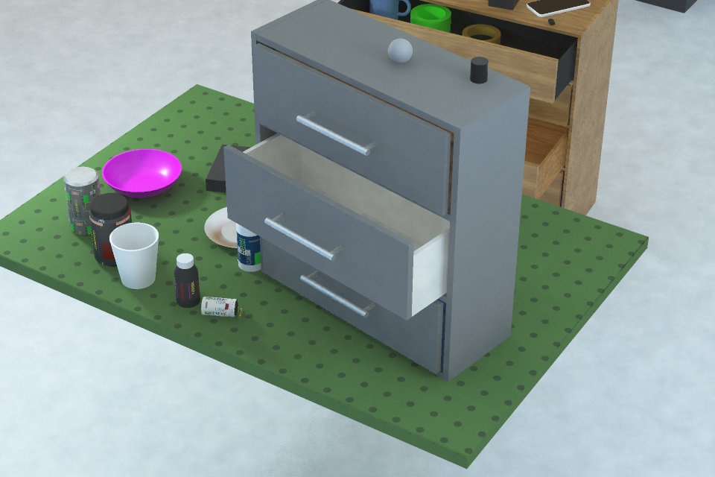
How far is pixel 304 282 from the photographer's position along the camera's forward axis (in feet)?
8.962

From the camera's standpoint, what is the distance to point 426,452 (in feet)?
11.216

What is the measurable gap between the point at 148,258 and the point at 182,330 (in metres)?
0.156

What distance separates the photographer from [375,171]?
96.60 inches

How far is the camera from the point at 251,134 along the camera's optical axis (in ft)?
10.606

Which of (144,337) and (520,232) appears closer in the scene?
(520,232)

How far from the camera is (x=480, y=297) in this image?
8.345ft

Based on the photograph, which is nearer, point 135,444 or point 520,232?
point 520,232

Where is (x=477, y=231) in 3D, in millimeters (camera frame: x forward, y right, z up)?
(2448, 194, 11)

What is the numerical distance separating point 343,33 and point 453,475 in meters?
1.222

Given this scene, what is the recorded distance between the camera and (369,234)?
240.4 centimetres

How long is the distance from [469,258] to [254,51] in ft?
1.650

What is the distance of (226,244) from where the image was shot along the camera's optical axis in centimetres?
288.2

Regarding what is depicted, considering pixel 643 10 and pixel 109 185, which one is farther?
pixel 643 10

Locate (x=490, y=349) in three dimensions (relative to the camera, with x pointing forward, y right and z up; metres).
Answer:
(2.649, 0.233, -0.195)

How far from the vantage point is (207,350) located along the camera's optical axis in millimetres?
2671

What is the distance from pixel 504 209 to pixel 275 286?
0.522 meters

